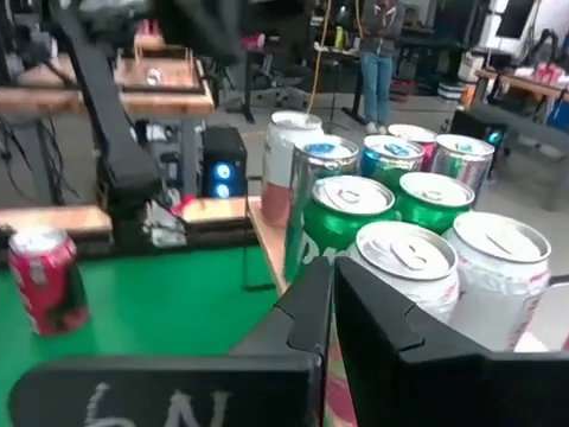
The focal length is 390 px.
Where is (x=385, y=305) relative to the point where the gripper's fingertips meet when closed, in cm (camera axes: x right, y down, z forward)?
(0.4, 0.1, -3.5)

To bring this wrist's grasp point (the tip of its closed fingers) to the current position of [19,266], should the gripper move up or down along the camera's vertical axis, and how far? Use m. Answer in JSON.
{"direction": "down", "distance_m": 0.039}

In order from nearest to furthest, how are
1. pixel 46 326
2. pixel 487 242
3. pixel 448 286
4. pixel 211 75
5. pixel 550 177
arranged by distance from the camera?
pixel 448 286, pixel 487 242, pixel 46 326, pixel 211 75, pixel 550 177

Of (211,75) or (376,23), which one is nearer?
(211,75)

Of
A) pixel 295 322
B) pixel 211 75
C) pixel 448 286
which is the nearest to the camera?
pixel 295 322

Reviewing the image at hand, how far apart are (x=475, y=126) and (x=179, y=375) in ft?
11.78

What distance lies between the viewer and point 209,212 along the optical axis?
0.77 m

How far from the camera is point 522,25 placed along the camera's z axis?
10.947ft

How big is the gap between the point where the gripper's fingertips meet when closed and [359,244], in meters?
0.10

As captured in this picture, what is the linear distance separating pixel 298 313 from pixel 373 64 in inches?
167.71

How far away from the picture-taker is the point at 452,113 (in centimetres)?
485.7

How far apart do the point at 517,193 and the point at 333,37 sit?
8.044 feet

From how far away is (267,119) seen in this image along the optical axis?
4217 millimetres

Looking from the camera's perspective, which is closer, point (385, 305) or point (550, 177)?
point (385, 305)

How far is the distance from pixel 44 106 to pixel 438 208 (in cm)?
156.7

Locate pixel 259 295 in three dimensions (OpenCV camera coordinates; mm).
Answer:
(-36, 119, 562)

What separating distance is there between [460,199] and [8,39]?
177.6 cm

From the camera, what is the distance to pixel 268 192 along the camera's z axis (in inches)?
17.09

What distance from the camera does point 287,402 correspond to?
3.7cm

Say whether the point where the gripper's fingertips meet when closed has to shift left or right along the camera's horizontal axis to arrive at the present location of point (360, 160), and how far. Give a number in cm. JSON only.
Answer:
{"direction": "right", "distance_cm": 4.8}

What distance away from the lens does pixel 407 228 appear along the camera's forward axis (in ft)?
0.74

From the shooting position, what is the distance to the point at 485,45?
3779 millimetres

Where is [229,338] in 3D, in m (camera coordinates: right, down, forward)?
(-0.069, 0.157, 0.490)

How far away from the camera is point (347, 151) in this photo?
30.8 cm

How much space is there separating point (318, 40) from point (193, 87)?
9.246 feet

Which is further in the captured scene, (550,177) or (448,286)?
(550,177)

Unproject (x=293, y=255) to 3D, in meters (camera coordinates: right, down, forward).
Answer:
(0.008, 0.037, 0.346)
